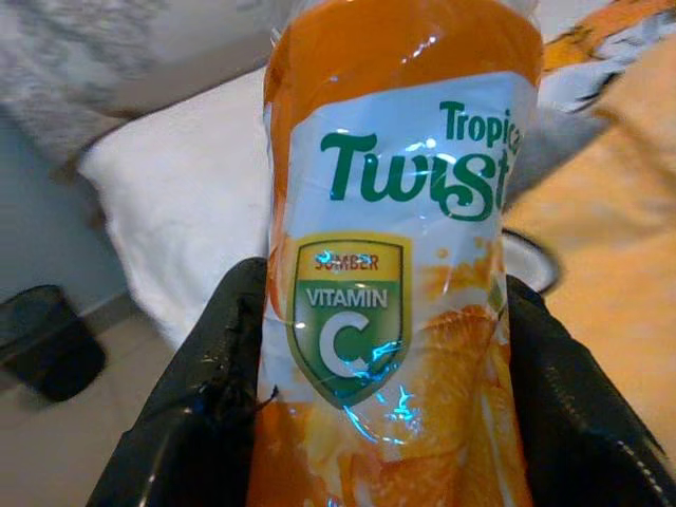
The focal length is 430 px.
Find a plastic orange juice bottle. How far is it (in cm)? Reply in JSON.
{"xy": [399, 100], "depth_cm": 6.1}
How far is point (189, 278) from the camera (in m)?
0.475
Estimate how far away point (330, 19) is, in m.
0.063
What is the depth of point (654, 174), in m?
0.255
